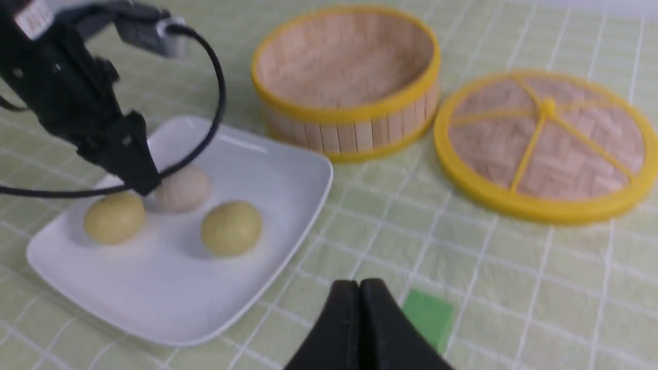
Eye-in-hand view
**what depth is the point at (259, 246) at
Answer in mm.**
Close to 443 millimetres.

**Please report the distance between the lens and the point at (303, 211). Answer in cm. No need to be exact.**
It's roughly 46 centimetres from the lens.

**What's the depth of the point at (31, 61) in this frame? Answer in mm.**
303 millimetres or so.

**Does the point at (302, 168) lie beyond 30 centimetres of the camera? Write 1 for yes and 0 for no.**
1

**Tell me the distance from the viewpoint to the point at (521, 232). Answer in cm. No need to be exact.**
Close to 43 centimetres.

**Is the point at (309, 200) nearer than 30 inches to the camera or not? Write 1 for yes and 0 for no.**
1

